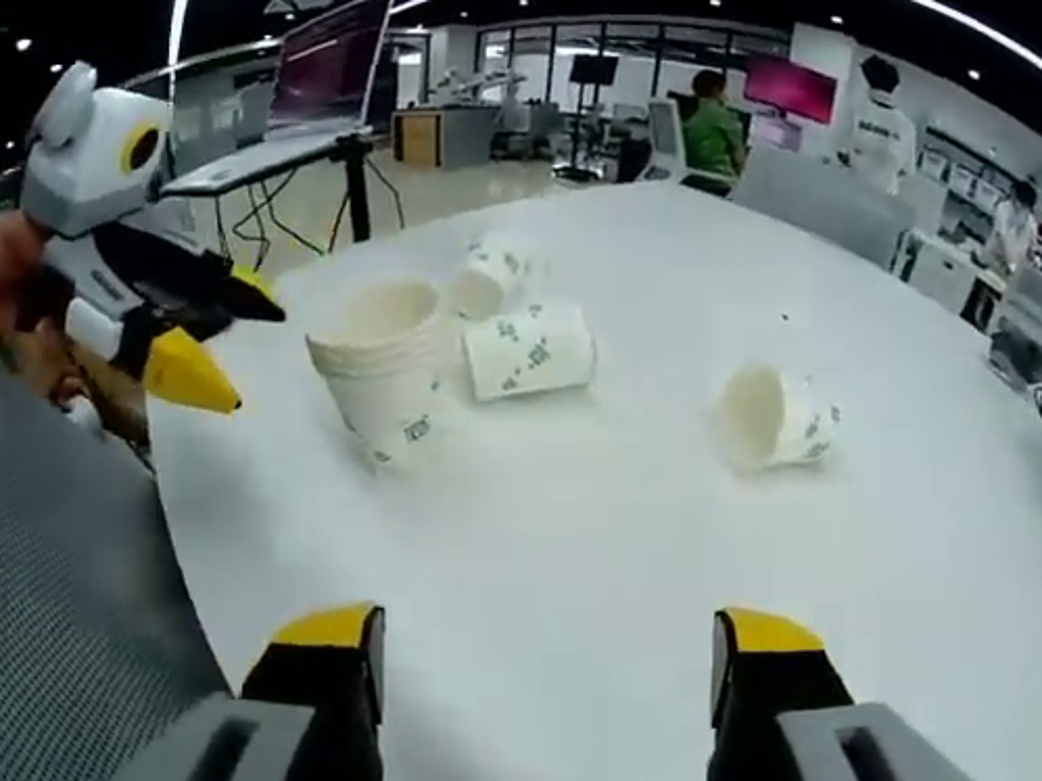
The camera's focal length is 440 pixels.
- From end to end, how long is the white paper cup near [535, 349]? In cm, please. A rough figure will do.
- 9 cm
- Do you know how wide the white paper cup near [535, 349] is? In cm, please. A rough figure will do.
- 6 cm
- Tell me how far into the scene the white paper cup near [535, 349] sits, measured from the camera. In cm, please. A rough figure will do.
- 28 cm
